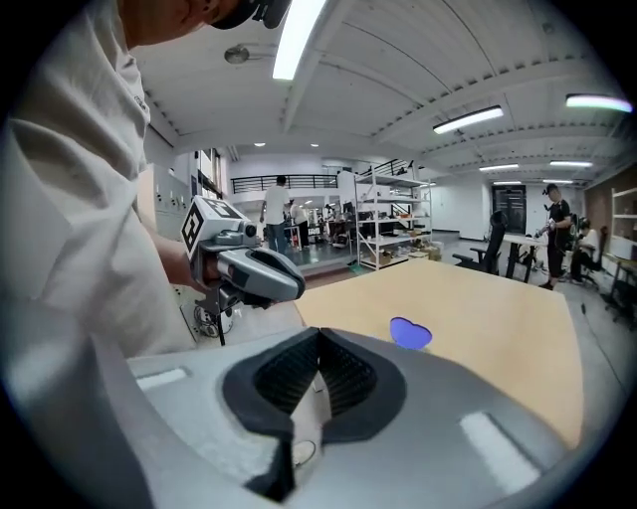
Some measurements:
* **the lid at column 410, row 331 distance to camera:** 319 mm.
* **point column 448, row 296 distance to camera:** 515 mm.
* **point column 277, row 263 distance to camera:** 203 mm.
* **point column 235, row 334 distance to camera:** 1517 mm.
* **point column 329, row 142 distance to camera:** 2610 mm.
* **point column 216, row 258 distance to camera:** 165 mm.
